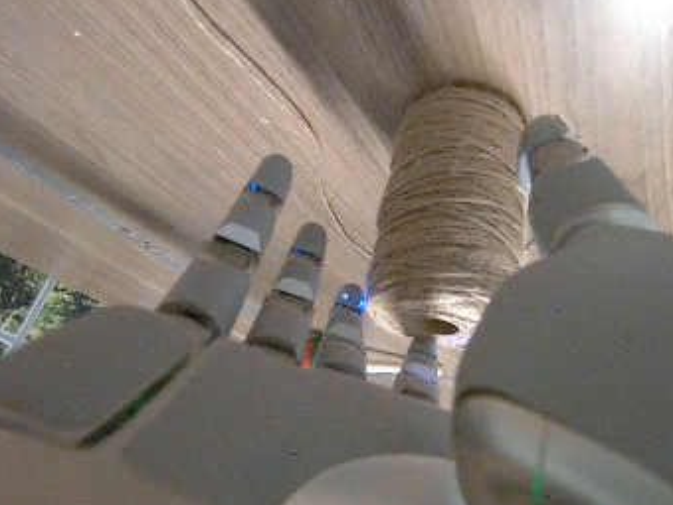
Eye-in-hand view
- Is distance camera to the point at column 230, row 197 smaller than 70 centimeters?
- Yes.
- the depth at the point at column 523, row 84? A rough figure will do.
- 19 centimeters.
- Depth of the point at column 299, row 173 from the viewer? A rough figure will do.
- 30 centimeters.
- From the point at column 299, row 173, how far is the point at column 230, row 197? A rough figure will do.
- 8 centimeters.
- closer to camera: the point at column 384, row 88 or the point at column 436, row 30?
- The point at column 436, row 30.
